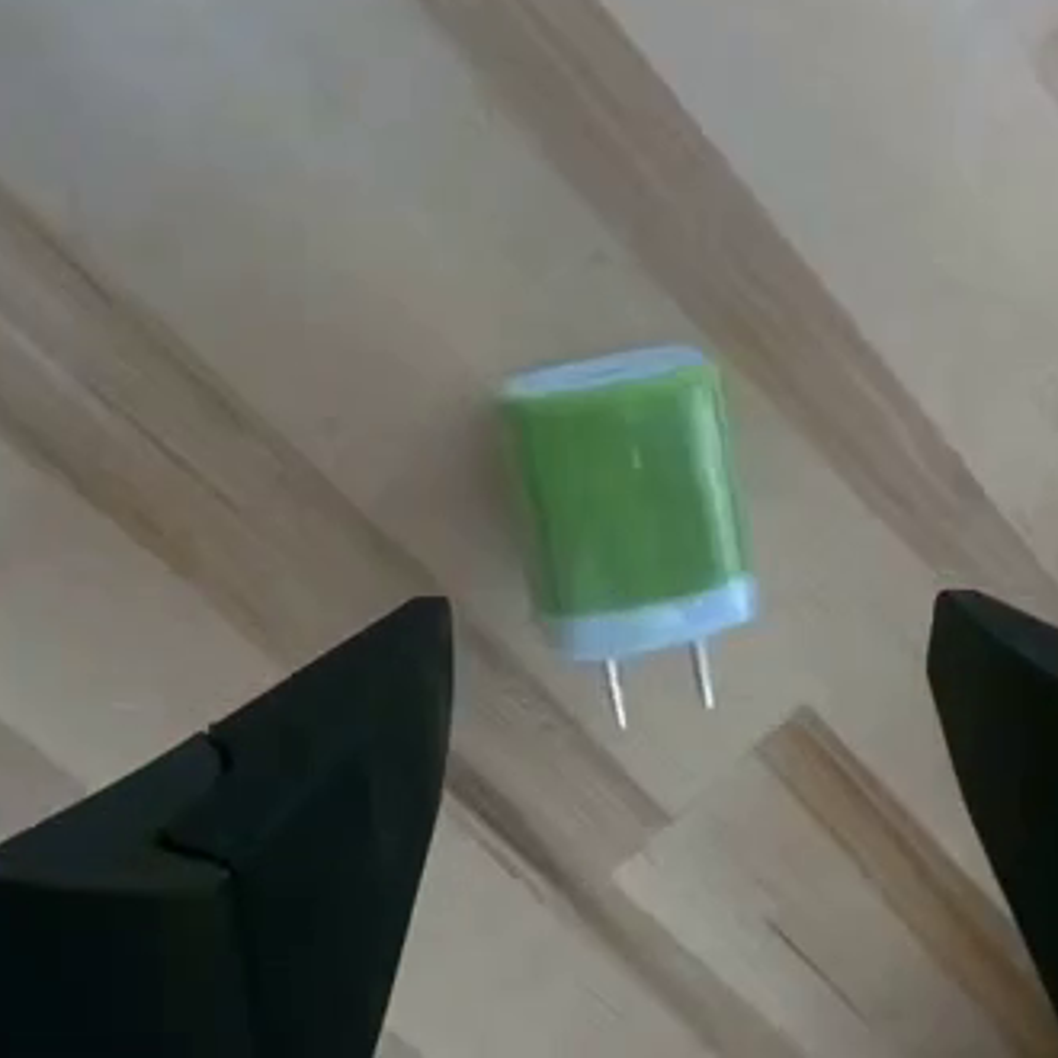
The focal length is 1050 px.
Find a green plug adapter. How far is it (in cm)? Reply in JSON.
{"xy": [626, 530], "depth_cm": 13.0}
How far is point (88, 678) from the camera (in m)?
0.152
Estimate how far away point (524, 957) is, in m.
0.174
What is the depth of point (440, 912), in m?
0.170
